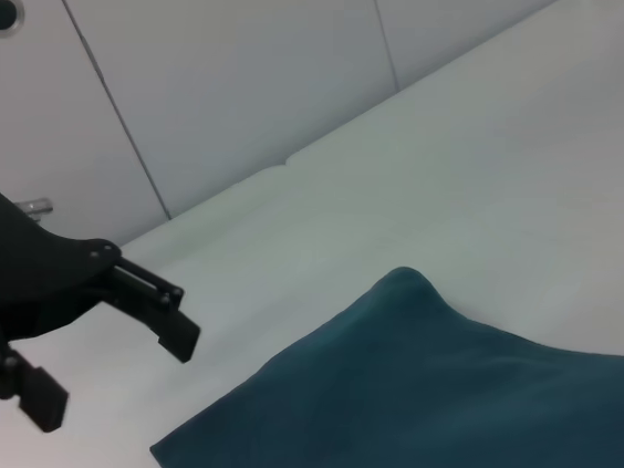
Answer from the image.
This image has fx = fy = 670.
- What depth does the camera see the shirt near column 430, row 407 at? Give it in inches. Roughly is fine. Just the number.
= 16
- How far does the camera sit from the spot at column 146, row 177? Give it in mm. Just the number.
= 823
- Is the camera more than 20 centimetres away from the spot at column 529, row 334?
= yes
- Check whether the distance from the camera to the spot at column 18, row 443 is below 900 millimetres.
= yes
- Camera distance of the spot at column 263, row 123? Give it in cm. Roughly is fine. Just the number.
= 88
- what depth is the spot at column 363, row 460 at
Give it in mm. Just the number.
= 381
